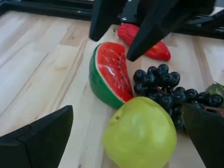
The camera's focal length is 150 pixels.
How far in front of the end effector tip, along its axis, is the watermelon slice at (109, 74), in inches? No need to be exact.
5 in or so.

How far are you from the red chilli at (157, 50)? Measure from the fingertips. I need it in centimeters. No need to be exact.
approx 21 cm

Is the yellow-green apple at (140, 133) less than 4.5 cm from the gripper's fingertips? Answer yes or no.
yes

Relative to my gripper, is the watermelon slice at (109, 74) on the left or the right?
My answer: left.

